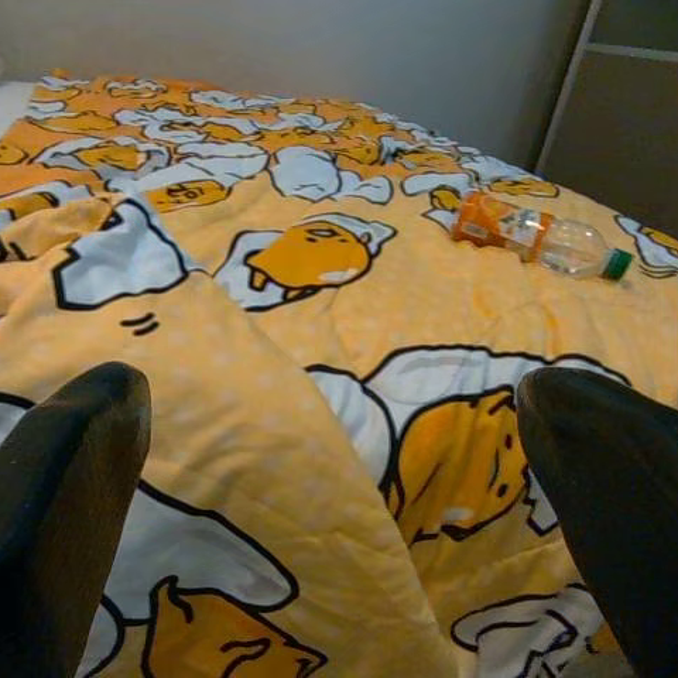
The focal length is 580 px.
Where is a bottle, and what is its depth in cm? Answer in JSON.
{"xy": [567, 246], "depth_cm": 60.4}
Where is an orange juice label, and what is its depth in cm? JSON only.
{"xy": [495, 222], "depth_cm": 62.2}
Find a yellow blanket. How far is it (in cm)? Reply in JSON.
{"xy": [250, 247], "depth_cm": 55.0}
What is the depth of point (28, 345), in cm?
34.3
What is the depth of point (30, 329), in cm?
34.9
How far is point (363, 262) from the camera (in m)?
0.567
